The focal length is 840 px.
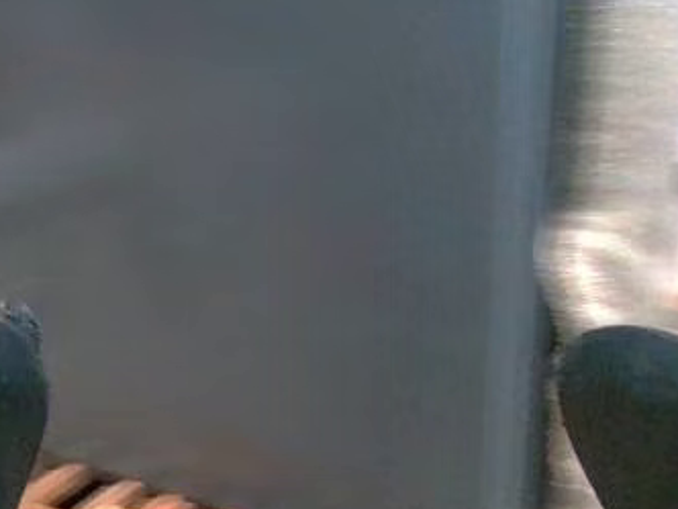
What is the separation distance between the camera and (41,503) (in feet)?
1.291

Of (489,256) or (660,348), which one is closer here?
(660,348)

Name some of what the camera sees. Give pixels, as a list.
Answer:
- fridge door (239, 152)

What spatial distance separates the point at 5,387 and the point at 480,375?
0.206m

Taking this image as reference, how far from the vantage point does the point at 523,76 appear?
236 millimetres

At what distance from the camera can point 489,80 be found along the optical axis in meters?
0.240

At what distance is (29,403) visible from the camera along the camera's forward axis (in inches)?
3.41

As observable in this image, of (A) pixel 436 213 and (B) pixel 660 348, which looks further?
(A) pixel 436 213

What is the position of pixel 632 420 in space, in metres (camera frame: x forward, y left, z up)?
(0.090, -0.030, -0.017)

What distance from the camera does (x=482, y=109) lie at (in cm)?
24.3

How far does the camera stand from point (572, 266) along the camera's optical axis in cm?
25.0

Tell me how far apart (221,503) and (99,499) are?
72 millimetres

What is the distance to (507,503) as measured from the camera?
280 millimetres

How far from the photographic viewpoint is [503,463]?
0.277m

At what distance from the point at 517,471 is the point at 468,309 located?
0.186 ft

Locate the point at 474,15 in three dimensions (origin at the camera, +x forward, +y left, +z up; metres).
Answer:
(0.236, -0.036, 0.065)

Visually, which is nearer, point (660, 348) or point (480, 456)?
point (660, 348)
